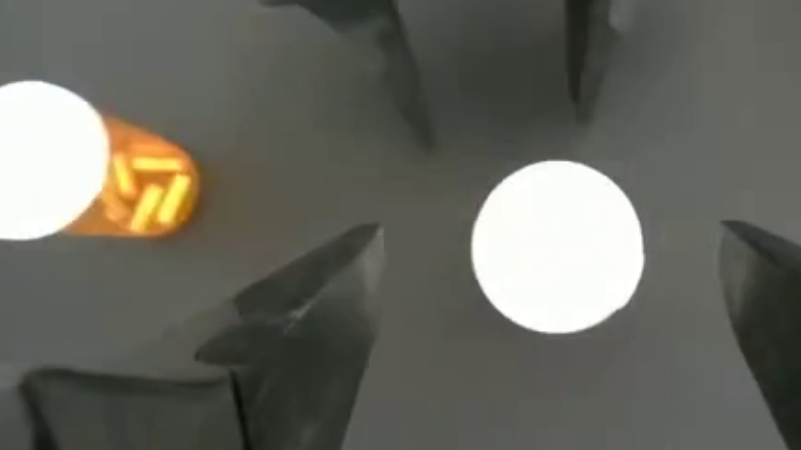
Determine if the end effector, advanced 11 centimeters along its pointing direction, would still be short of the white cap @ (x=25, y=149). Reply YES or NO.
NO

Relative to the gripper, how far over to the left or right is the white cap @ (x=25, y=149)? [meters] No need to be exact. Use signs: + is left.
0.15

